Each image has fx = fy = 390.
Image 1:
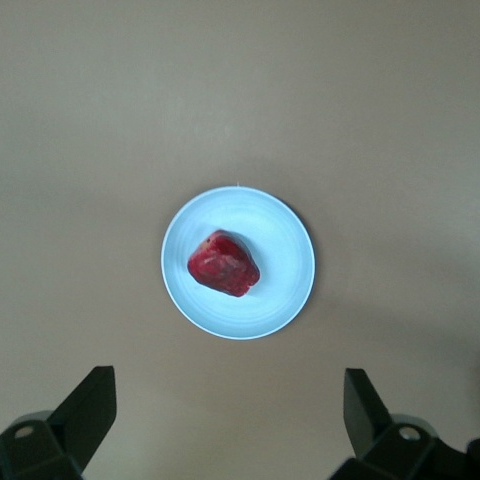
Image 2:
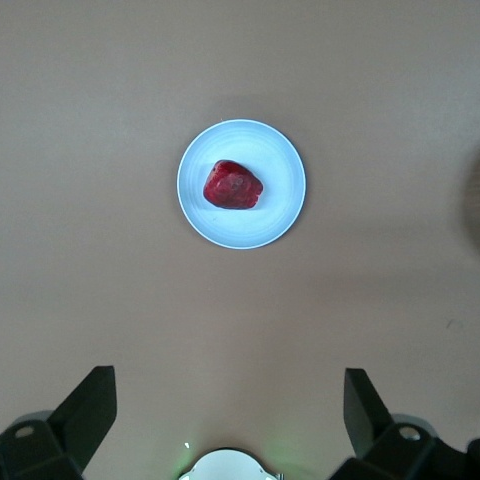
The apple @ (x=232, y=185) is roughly eight centimetres across.
